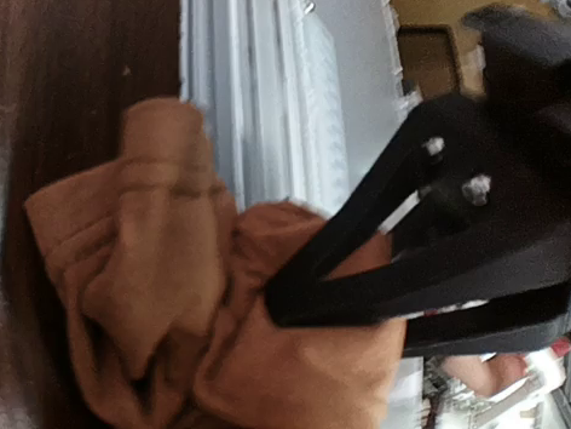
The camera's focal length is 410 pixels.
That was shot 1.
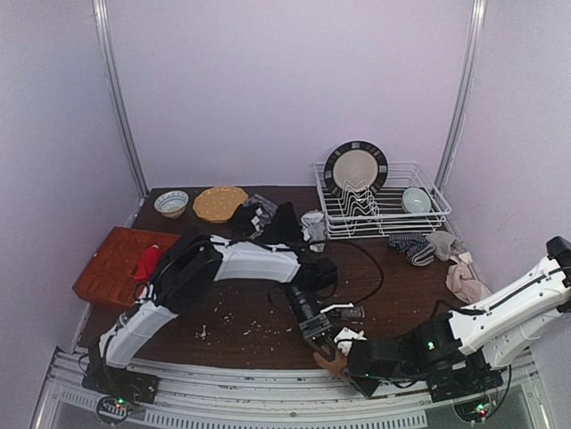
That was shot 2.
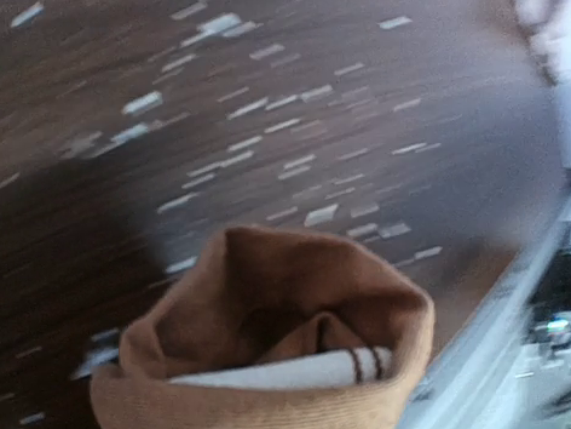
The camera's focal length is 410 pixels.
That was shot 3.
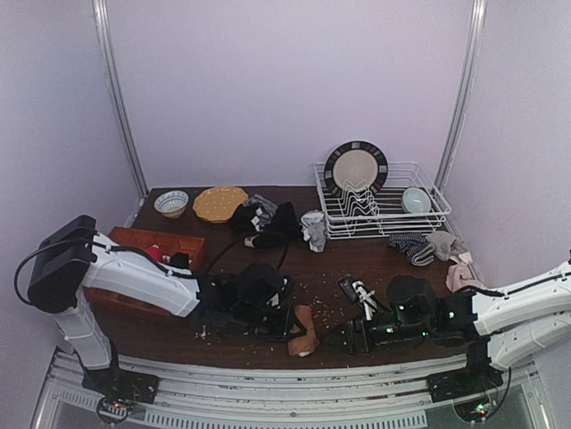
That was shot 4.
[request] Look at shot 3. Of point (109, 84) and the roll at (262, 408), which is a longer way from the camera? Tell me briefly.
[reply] Point (109, 84), by depth.
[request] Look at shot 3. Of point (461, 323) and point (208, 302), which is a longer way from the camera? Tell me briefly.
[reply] Point (461, 323), it's more distant.
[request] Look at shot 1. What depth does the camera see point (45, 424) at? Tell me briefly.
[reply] Looks like 6 cm.
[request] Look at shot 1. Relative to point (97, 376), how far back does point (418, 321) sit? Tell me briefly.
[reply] 4 cm.
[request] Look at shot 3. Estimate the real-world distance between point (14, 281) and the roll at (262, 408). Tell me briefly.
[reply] It comes to 7 cm.
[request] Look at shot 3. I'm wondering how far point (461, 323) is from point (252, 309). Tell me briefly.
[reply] Somewhere around 19 cm.
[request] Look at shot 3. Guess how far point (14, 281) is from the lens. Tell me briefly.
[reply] 8 cm.
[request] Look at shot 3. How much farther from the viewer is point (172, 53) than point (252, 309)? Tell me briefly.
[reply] It's 3 cm farther away.
